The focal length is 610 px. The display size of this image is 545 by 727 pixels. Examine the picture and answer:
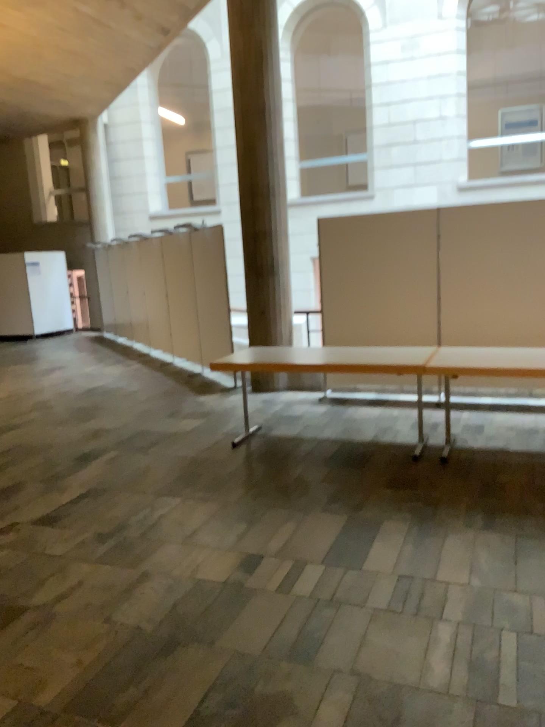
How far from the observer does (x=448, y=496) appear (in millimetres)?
3779

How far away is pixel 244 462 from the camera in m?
4.62

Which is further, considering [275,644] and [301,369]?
[301,369]

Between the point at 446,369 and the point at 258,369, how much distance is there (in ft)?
4.61

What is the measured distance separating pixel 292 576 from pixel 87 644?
973 mm

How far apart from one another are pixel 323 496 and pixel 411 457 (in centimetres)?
95

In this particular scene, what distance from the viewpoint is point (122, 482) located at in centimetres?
431

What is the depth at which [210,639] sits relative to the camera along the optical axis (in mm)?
2496

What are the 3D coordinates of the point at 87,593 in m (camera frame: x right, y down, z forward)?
(-0.88, 1.10, 2.90)

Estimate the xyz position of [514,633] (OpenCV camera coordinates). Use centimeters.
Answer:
(96, 109, 244)

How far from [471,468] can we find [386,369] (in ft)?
2.98

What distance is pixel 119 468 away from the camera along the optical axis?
182 inches

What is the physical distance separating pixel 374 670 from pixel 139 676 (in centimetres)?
88

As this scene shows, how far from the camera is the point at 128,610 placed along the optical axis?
2732 millimetres

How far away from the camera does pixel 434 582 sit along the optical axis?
9.31 ft

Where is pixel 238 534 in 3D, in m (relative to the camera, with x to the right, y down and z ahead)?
(-0.20, 0.97, 3.44)

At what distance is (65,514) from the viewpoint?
3.83 metres

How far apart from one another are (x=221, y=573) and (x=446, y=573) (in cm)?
108

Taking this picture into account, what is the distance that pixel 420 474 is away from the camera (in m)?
4.18
